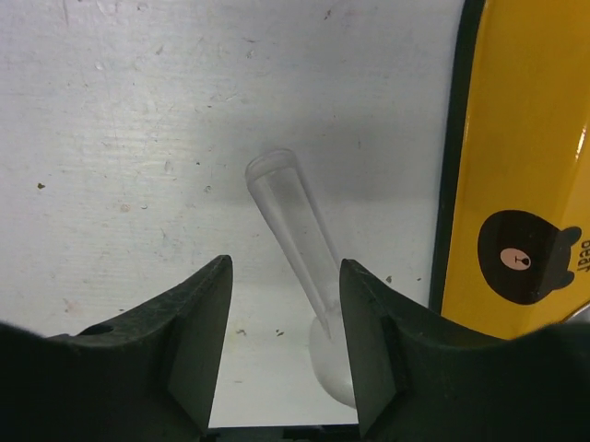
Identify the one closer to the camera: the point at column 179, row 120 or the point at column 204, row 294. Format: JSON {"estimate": "point at column 204, row 294"}
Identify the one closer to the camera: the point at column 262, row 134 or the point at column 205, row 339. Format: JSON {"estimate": "point at column 205, row 339"}
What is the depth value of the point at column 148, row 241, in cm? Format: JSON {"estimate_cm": 19.2}
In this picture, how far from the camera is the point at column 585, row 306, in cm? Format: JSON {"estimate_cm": 18.3}
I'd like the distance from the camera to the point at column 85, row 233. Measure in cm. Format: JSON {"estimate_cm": 18.6}
